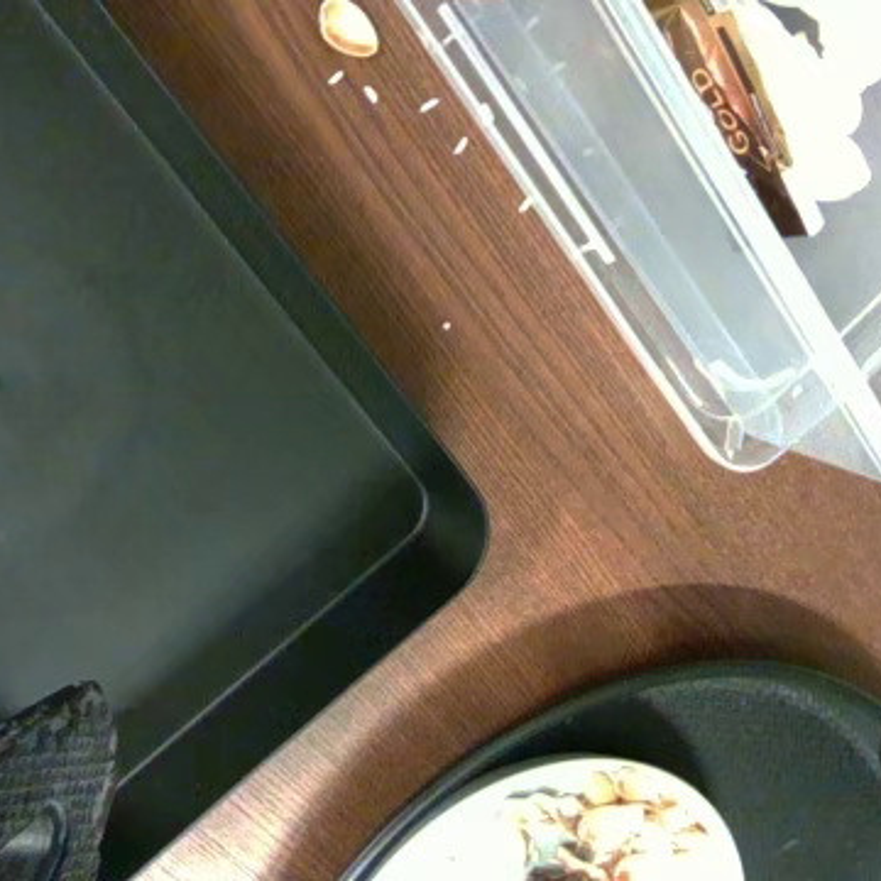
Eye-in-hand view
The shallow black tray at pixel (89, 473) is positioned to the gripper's left.
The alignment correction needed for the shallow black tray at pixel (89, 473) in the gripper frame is 5.1 inches to the left and 1.8 inches down.
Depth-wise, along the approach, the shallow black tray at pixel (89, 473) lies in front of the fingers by 5.8 inches.
